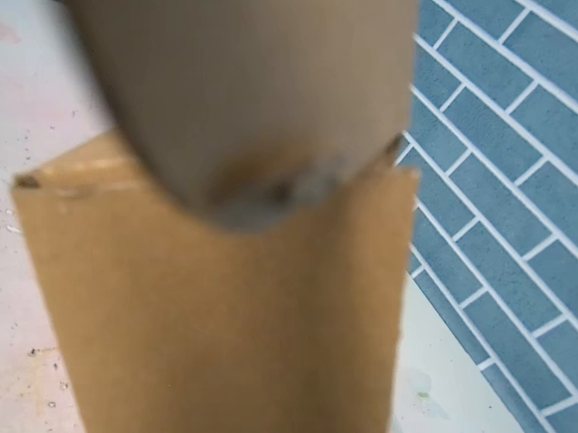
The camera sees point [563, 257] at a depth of 43.6 cm.
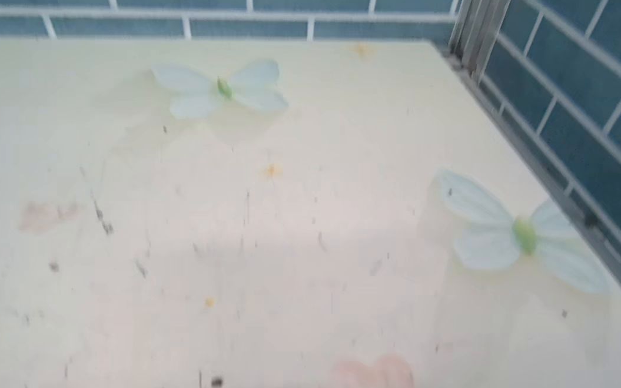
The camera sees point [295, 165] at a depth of 27.6 cm.
